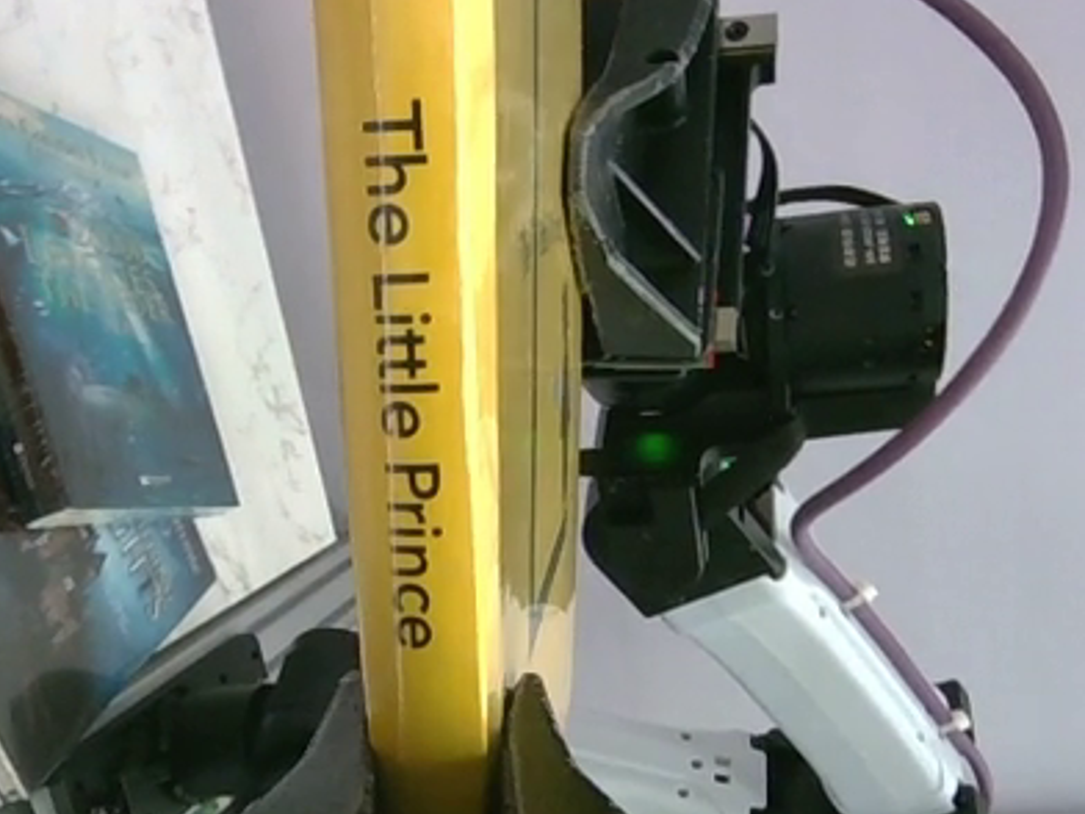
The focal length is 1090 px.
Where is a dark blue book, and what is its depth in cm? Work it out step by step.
Location: (53, 264)
Edge pixels: (1, 92), (128, 514)
Span in pixels = sqrt((128 - 1)**2 + (514 - 92)**2) = 441 px
True span ~ 21.8 cm
Depth = focal length * true span / span in pixels = 1090 * 21.8 / 441 = 53.9 cm
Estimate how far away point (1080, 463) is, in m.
0.717
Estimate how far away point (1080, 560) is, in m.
0.736
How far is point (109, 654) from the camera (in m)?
0.545
